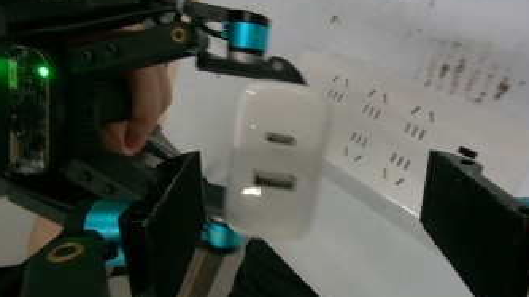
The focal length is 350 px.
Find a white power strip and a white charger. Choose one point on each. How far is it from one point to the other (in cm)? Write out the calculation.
White power strip: pixel (397, 119), depth ≈ 26.9 cm
White charger: pixel (283, 110), depth ≈ 12.3 cm
Difference in the image plane ≈ 9.3 cm
Depth difference = 26.9 - 12.3 = 14.6 cm
Distance = √(difference in the image plane² + depth difference²) = √(9.3² + 14.6²) = 17.3 cm
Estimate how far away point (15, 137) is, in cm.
13.2
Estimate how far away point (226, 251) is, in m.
0.146
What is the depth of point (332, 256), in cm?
33.6
